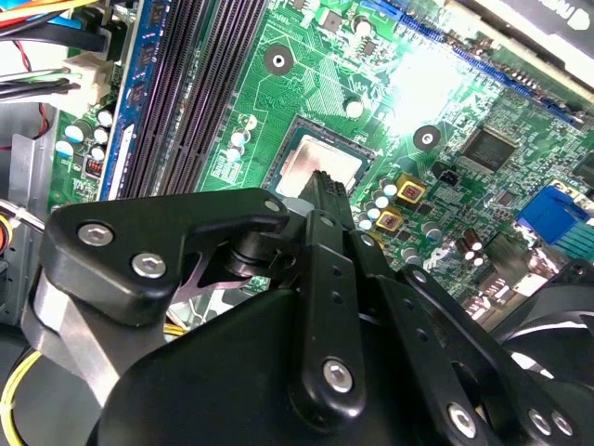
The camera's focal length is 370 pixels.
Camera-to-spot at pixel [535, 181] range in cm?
17.9
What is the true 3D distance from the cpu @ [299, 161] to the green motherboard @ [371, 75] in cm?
4.8
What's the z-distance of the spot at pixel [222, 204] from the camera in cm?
10.1
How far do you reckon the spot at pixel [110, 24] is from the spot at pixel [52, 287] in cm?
10.6
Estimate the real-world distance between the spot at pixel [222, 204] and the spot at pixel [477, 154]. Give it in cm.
12.9
